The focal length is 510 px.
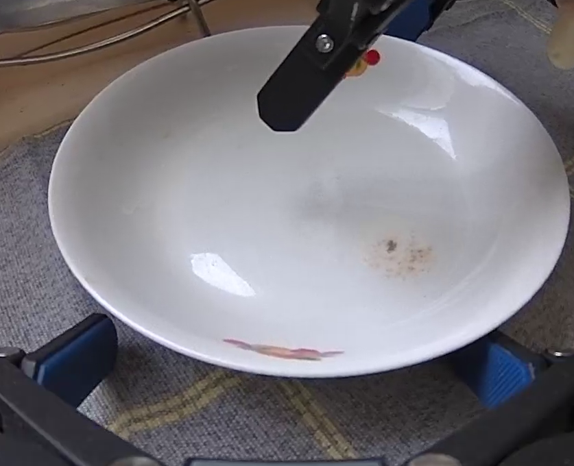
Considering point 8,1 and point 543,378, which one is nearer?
point 543,378

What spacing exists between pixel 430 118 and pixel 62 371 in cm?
17.7

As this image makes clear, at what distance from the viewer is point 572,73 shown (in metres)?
0.27

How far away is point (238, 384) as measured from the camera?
5.72 inches

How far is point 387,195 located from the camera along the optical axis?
193mm

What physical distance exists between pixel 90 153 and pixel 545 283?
172 mm

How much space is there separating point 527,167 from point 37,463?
0.17 m

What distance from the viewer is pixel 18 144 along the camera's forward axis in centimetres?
22.4

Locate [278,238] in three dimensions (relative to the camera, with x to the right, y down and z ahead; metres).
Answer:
(-0.003, 0.002, 0.179)

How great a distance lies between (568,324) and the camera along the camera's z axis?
15.5 cm

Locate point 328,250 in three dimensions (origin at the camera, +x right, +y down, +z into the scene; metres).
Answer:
(0.014, 0.006, 0.175)

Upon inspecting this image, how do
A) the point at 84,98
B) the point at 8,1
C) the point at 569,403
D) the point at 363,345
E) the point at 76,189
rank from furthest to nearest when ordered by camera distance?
1. the point at 84,98
2. the point at 8,1
3. the point at 76,189
4. the point at 363,345
5. the point at 569,403

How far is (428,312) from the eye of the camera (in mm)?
151

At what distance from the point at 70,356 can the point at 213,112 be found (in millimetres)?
137

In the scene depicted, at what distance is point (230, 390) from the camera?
144 millimetres

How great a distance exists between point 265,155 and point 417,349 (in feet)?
0.38

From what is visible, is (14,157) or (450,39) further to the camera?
(450,39)

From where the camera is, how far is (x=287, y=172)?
202mm

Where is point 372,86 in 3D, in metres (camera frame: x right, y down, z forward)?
(0.040, -0.068, 0.230)

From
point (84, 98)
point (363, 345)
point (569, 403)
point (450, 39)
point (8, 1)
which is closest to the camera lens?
point (569, 403)

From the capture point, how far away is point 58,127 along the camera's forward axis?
233mm

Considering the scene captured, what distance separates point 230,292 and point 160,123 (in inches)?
3.35

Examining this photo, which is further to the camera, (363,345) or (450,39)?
(450,39)
